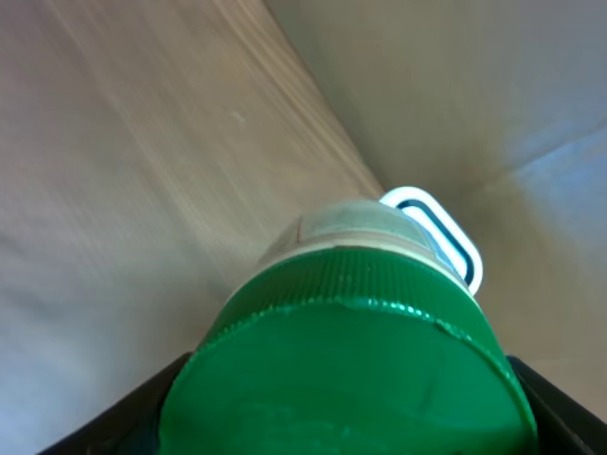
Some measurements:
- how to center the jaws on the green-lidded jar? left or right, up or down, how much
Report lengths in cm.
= 0.1 left and 2.4 up
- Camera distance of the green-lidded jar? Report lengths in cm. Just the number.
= 6.5
